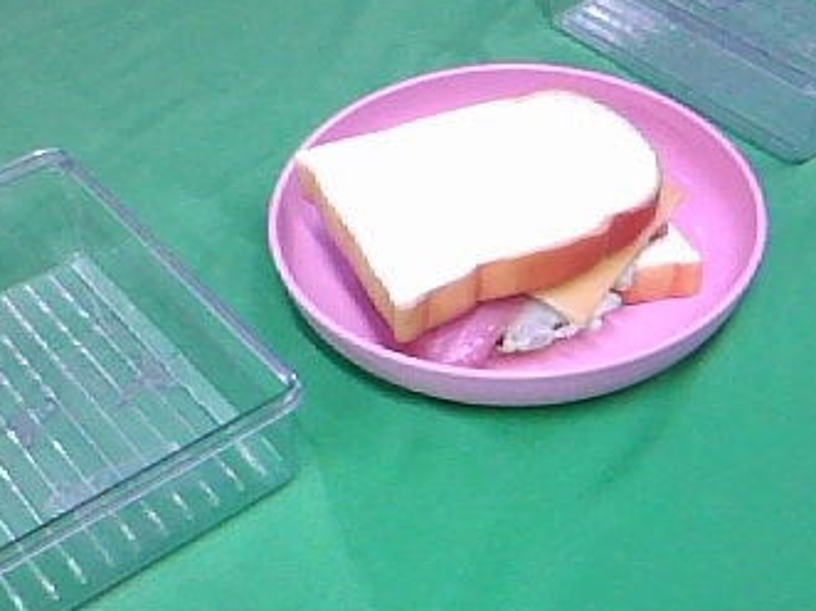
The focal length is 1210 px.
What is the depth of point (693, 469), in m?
0.463
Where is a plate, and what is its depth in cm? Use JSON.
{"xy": [721, 215], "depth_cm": 53.3}
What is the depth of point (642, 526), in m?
0.447
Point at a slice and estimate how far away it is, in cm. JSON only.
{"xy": [486, 200], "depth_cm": 49.2}
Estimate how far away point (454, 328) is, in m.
0.485
